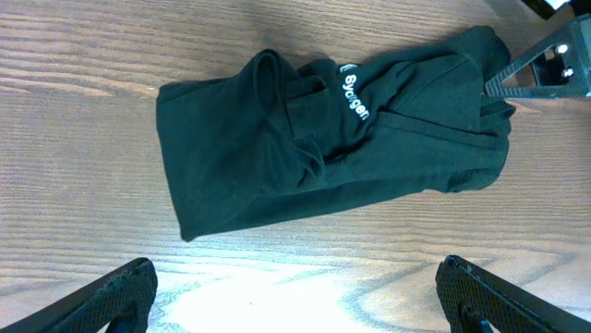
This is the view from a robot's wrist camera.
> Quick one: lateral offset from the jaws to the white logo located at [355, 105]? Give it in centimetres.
right 6.3 centimetres
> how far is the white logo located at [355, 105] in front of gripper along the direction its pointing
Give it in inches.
9.8 inches
